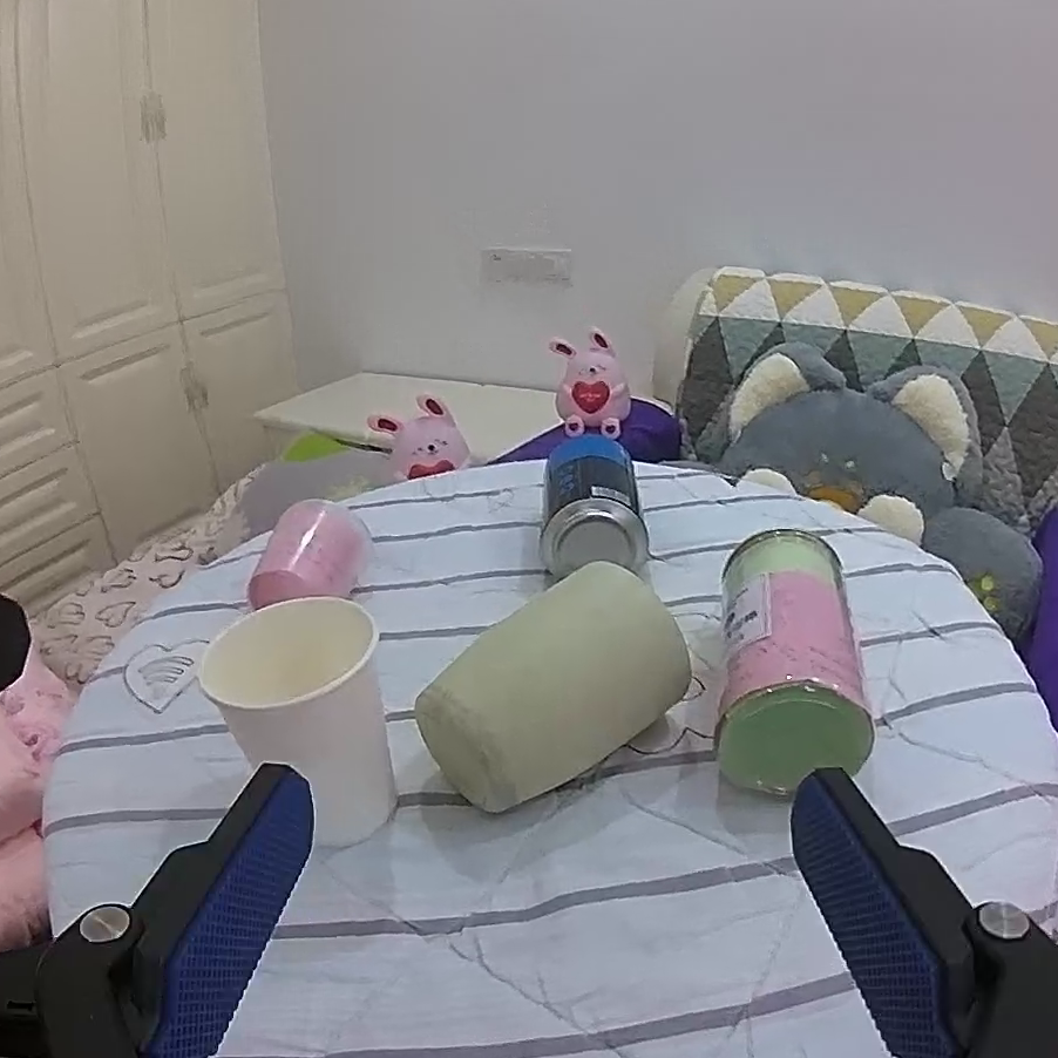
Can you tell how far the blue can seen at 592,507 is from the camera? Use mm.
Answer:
about 419 millimeters
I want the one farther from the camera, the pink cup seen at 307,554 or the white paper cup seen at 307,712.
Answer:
the pink cup
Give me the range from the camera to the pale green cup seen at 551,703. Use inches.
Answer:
about 11 inches
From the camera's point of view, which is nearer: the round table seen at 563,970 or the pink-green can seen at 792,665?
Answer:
the round table
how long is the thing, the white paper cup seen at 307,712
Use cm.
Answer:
about 10 centimeters
